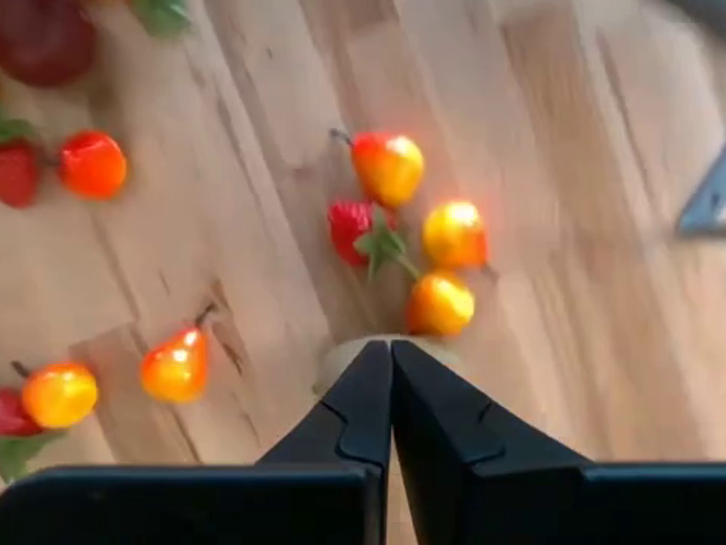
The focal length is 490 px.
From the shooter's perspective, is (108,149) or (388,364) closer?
(388,364)

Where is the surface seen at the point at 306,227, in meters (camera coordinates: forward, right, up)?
(0.249, -0.029, 0.023)

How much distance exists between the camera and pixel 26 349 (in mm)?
249

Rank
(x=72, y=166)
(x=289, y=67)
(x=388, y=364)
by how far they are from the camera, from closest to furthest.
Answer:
(x=388, y=364), (x=72, y=166), (x=289, y=67)

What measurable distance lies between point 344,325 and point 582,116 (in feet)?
0.518

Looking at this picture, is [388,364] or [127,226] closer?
[388,364]

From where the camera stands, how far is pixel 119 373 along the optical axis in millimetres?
252

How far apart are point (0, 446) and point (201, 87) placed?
196mm

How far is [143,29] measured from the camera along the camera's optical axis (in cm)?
23.9

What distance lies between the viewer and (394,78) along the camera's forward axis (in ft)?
0.801

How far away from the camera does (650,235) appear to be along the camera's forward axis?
0.254m

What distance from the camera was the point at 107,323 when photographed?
249mm

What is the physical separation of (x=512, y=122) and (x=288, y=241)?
126 mm

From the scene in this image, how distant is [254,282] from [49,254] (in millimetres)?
106

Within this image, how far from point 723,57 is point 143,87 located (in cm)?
28.8

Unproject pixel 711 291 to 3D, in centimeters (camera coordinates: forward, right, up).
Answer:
(25.7, 18.0, -1.0)

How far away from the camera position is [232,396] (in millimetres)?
254

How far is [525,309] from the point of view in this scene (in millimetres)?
255

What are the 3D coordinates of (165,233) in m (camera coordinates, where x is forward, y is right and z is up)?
(0.247, -0.100, 0.020)

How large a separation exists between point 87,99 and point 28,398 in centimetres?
14.7

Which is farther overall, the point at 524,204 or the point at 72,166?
the point at 524,204

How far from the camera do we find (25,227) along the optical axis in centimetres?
24.4

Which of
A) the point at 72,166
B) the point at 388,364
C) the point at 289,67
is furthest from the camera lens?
the point at 289,67
